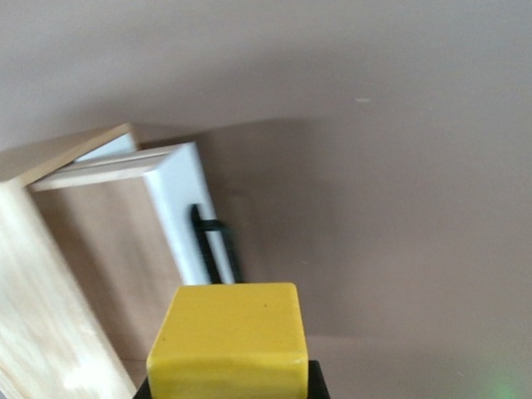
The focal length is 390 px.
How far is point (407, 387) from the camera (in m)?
0.65
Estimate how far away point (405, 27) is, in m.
0.39
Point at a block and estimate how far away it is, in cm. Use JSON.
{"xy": [229, 370], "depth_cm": 12.3}
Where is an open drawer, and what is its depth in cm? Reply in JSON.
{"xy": [115, 256], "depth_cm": 39.3}
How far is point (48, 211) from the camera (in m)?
0.38
